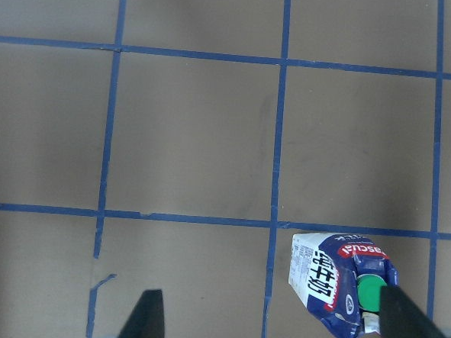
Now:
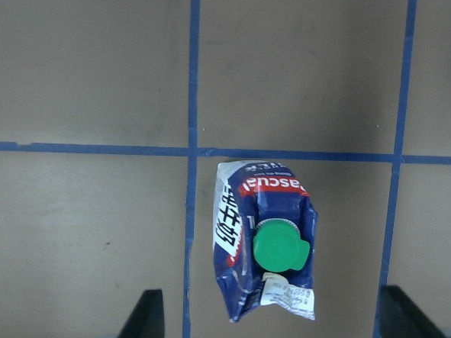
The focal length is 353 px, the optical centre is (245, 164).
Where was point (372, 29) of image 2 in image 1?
[410, 136]
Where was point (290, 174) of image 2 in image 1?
[372, 243]
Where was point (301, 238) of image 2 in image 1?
hidden
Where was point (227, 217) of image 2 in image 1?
[320, 274]
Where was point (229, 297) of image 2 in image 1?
[337, 330]
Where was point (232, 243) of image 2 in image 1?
[328, 294]
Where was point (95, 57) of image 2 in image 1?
[206, 151]
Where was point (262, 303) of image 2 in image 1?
[366, 331]
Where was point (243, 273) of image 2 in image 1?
[349, 313]
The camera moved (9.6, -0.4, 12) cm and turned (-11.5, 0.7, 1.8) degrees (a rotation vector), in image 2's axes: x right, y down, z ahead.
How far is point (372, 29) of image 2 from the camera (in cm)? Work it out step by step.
Same point in image 1: (410, 136)
Lens distortion: small
Corrected for the turn = (410, 136) rotated by (11.5, -0.7, -1.8) degrees = (409, 58)
Disparity in x = 409 - 372 = 37 px
Pixels from centre = 409 - 245 = 164 px
Depth = (focal length · move right - pixels from centre · move ahead) / disparity = (353 · 9.6 - 164 · 12) / 37 = (3388.8 - 1968) / 37 = 1420.8 / 37 = 38.4 cm
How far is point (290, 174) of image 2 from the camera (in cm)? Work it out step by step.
Same point in image 1: (372, 243)
Lens distortion: small
Corrected for the turn = (372, 243) rotated by (11.5, -0.7, -1.8) degrees = (366, 167)
Disparity in x = 366 - 290 = 76 px
Pixels from centre = 366 - 245 = 121 px
Depth = (focal length · move right - pixels from centre · move ahead) / disparity = (353 · 9.6 - 121 · 12) / 76 = (3388.8 - 1452) / 76 = 1936.8 / 76 = 25.5 cm
